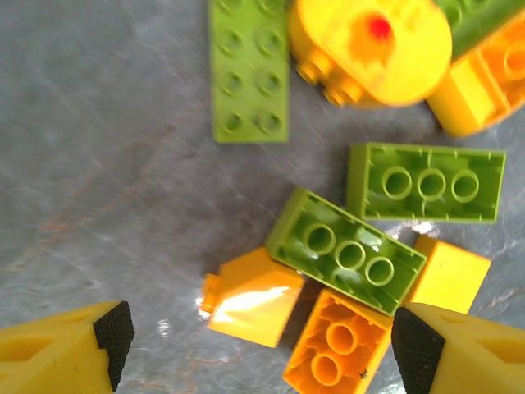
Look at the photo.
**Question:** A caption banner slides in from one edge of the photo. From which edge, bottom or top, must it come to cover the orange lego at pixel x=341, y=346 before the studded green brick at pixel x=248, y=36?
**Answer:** bottom

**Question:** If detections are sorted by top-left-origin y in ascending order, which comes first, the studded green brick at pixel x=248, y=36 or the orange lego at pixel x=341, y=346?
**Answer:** the studded green brick

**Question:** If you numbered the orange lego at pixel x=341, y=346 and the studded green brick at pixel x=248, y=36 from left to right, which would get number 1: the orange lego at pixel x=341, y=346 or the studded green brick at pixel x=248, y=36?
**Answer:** the studded green brick

